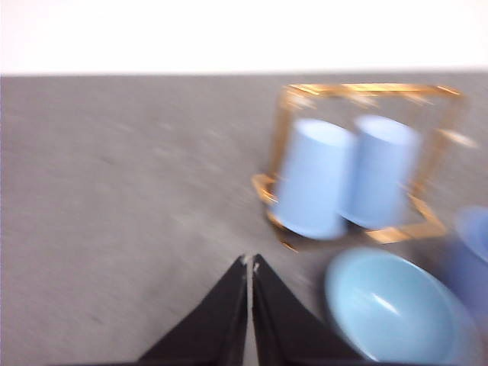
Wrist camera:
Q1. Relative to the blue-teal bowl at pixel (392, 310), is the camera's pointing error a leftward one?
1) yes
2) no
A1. 1

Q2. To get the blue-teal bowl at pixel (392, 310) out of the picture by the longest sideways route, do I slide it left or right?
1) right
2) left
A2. 2

